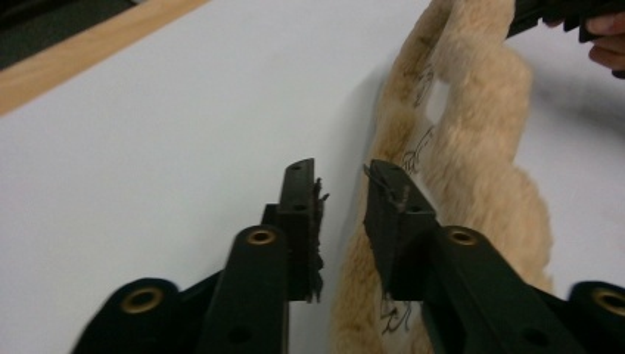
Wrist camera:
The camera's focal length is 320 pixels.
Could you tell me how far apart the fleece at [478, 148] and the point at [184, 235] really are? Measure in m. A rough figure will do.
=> roughly 0.19 metres
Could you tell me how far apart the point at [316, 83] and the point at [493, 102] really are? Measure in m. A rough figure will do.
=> roughly 0.21 metres
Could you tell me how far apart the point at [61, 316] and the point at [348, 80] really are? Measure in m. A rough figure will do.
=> roughly 0.30 metres
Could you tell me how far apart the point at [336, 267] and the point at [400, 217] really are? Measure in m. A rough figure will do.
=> roughly 0.15 metres
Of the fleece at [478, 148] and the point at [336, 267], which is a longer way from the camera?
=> the point at [336, 267]
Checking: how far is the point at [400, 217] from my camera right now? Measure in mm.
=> roughly 77 millimetres
